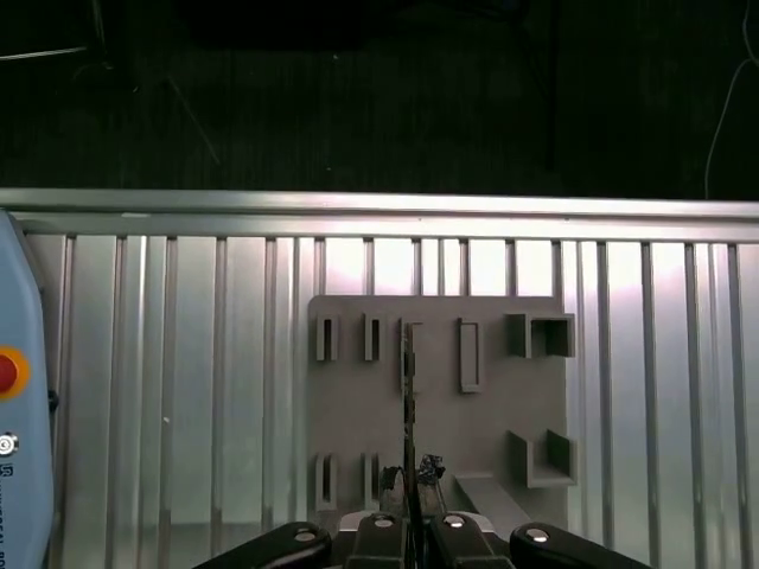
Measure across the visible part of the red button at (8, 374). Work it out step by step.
Physical size ≈ 2.2 cm
Opposite edges: (8, 358), (8, 390)
Size in the image = 390 − 358 = 32 px
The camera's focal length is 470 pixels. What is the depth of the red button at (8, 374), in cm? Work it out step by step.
Depth = focal length × physical size / size in the image = 470 × 2.2 / 32 = 32.3 cm
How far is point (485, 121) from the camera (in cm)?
121.9
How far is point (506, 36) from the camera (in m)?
1.240
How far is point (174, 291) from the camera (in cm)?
37.5
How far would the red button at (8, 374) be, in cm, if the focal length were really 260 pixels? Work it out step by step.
Depth = focal length × physical size / size in the image = 260 × 2.2 / 32 = 17.9 cm
